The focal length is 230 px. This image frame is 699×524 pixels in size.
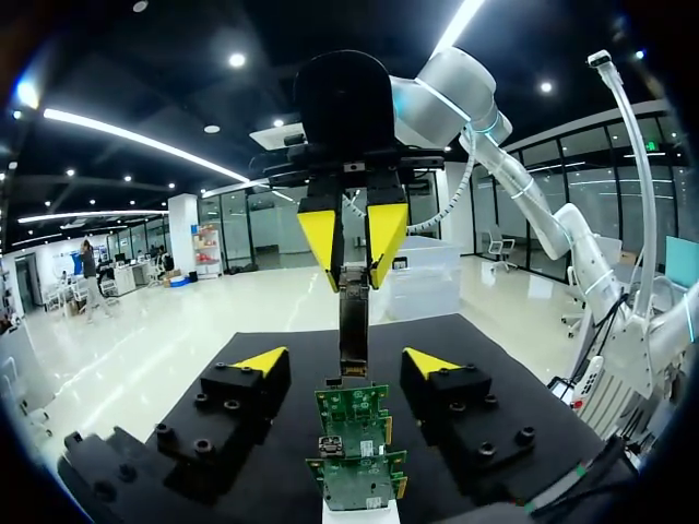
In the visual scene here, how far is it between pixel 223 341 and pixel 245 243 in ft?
12.673

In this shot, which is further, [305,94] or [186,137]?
[186,137]

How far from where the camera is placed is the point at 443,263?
91.02 inches

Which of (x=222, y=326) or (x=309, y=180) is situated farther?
(x=222, y=326)

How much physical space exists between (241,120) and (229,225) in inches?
138.37

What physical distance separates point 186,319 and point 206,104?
9.550ft

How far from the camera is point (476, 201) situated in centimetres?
491.4

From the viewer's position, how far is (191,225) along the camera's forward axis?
5012mm

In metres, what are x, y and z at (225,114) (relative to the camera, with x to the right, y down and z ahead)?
(-1.638, -1.966, 2.164)

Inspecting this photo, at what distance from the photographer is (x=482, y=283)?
3354 millimetres

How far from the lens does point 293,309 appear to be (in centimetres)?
298.3

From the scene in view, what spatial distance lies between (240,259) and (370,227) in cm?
607.8

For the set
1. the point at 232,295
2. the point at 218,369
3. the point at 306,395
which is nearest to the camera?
the point at 218,369

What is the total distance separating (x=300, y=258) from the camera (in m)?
5.477

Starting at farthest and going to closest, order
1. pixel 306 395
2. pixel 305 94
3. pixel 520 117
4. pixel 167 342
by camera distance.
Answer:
pixel 520 117, pixel 167 342, pixel 306 395, pixel 305 94

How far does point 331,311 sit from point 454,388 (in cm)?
285.8

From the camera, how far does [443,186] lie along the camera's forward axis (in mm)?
4942

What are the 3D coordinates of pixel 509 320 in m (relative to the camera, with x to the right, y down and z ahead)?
(1.690, 0.588, 1.999)

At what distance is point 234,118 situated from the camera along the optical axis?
2.337 meters

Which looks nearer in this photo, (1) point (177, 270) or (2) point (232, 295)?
(2) point (232, 295)

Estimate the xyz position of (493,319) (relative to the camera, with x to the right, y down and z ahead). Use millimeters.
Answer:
(1534, 584, 2116)

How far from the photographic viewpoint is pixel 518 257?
396.2cm

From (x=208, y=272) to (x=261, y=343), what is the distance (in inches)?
231.95
